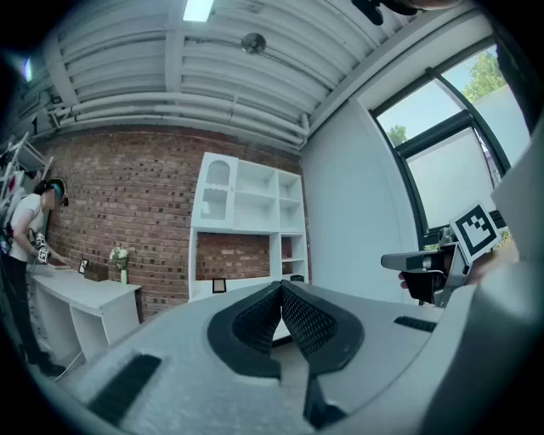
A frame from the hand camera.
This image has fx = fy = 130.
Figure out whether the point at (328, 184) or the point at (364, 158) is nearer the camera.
the point at (364, 158)
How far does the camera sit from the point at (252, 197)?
1.1m
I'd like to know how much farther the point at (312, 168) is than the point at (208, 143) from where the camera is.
0.4m
